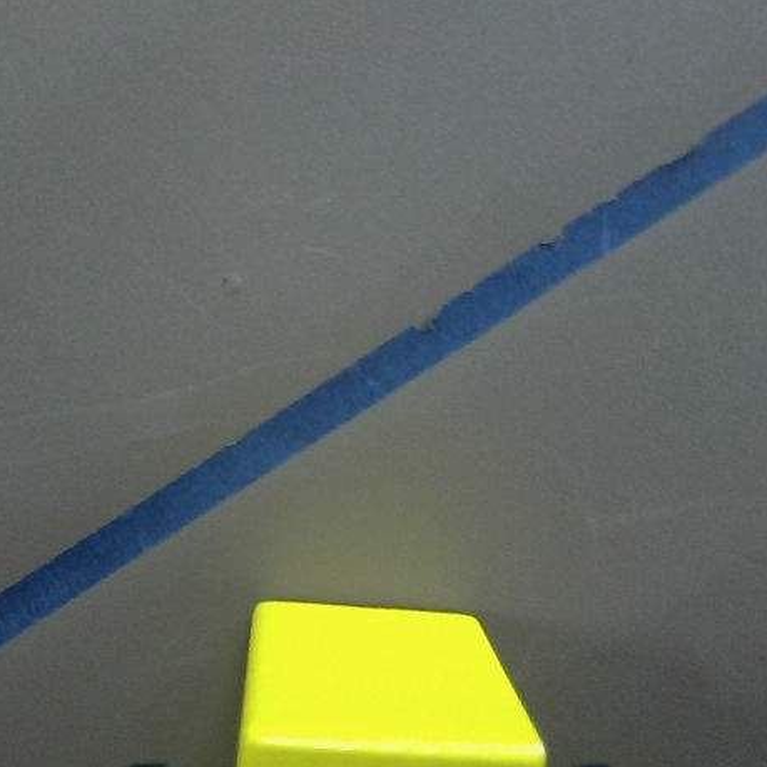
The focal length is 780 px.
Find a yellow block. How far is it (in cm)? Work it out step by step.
Pixel: (356, 687)
Edge pixels: (246, 685), (510, 685)
Size in pixels = 510 - 246 = 264 px
True size ≈ 4.8 cm
Distance from the camera = focal length × true size / size in pixels = 780 × 4.8 / 264 = 14.2 cm
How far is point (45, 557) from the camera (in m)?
0.167
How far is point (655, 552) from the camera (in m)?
0.173
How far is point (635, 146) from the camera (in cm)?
16.1
